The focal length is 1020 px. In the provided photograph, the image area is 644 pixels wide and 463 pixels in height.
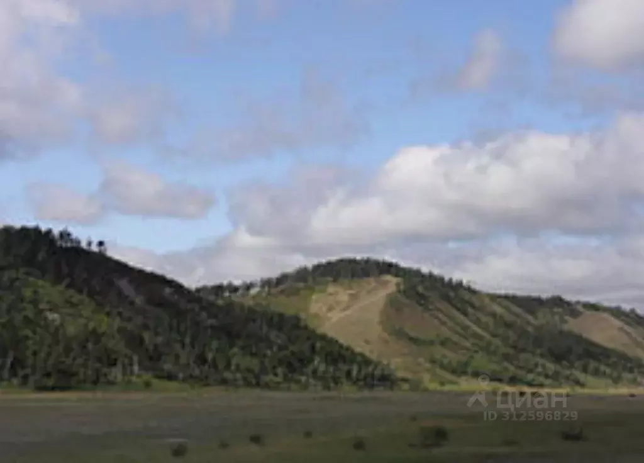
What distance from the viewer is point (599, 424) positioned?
77.6 metres

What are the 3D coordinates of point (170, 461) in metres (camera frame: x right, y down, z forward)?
(-6.80, 10.29, 45.81)

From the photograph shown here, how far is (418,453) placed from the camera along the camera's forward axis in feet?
161

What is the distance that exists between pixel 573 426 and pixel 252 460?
31754 millimetres

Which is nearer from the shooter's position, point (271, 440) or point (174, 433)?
point (271, 440)

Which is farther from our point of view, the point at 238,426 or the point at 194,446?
the point at 238,426

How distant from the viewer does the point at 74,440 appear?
6419 cm

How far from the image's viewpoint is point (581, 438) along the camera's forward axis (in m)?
59.6

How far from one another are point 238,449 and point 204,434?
16914 mm

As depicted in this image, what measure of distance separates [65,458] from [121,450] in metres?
5.66

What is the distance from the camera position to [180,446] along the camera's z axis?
176 ft

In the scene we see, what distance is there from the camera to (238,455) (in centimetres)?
4894

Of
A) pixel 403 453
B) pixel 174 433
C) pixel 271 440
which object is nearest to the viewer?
pixel 403 453

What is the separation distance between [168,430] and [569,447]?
32160 mm

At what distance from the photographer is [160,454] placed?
165ft

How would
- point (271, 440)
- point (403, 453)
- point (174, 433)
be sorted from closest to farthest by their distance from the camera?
point (403, 453), point (271, 440), point (174, 433)

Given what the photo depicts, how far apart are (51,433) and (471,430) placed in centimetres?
3003

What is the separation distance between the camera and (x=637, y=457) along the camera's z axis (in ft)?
156

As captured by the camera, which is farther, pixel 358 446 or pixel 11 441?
pixel 11 441

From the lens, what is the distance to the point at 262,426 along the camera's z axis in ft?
260

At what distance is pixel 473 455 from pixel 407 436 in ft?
40.9

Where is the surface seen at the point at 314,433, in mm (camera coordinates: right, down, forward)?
(-481, 13451, 68062)

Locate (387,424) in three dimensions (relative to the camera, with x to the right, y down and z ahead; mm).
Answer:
(5022, 14921, 78938)
